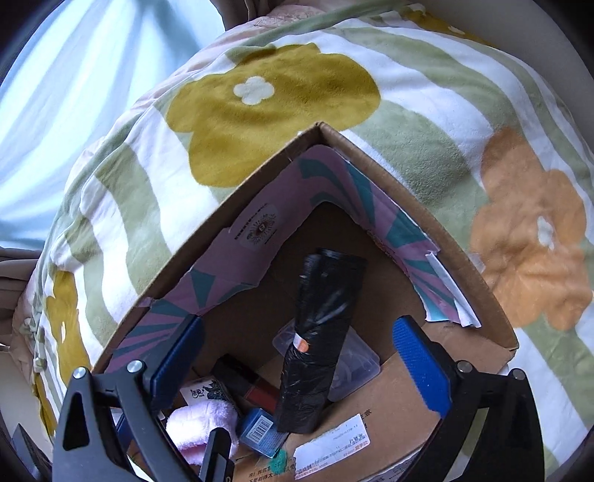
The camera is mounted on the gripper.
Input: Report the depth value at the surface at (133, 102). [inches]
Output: Around 17.6 inches
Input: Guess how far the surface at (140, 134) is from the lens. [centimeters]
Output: Around 26.3 centimeters
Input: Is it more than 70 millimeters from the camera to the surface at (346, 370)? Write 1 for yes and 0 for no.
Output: 1
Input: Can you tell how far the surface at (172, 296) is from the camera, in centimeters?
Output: Around 11.9 centimeters
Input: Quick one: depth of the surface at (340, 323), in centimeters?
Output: Around 13.5 centimeters
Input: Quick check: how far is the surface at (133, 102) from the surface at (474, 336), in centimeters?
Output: Around 88.3 centimeters
